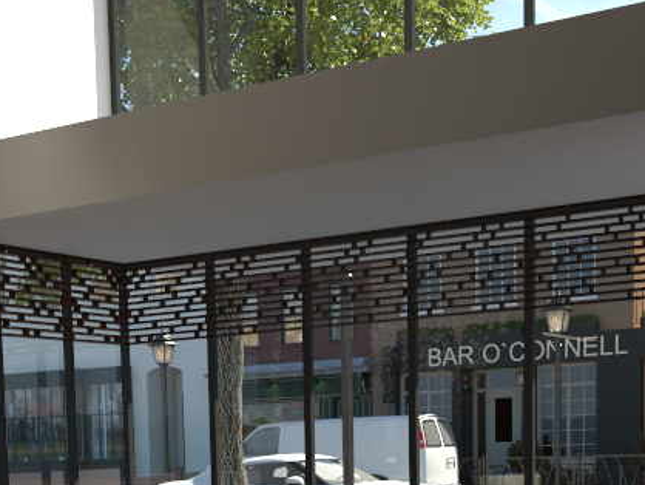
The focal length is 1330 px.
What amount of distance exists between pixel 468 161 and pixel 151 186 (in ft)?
6.14

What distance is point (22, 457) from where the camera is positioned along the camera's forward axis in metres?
9.90

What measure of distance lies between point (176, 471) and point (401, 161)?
4.07 meters

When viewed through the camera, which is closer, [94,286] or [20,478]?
[20,478]

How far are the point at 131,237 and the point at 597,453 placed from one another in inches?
142

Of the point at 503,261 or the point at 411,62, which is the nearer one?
the point at 411,62

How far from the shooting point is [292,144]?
7.87m

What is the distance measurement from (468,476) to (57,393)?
325 cm

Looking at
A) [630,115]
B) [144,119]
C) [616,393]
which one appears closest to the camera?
[630,115]

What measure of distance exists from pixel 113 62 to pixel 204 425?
3039 mm

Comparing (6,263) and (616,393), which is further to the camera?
(6,263)

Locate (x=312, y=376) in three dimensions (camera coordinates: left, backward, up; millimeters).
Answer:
(65, -10280, -989)

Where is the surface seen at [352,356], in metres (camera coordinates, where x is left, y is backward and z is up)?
(-0.23, -10.14, -0.83)

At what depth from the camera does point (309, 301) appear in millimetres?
10357

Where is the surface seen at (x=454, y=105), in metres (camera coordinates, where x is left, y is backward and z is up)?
(-0.67, -7.42, 0.66)

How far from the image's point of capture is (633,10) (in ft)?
23.1

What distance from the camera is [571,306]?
9.40m

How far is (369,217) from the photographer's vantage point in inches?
375

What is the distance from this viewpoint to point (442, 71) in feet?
24.5

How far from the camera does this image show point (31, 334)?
10189 mm

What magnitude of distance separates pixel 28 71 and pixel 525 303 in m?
4.11

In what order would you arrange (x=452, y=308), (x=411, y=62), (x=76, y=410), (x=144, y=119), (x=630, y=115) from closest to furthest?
(x=630, y=115), (x=411, y=62), (x=144, y=119), (x=452, y=308), (x=76, y=410)

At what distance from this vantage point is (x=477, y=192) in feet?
28.9
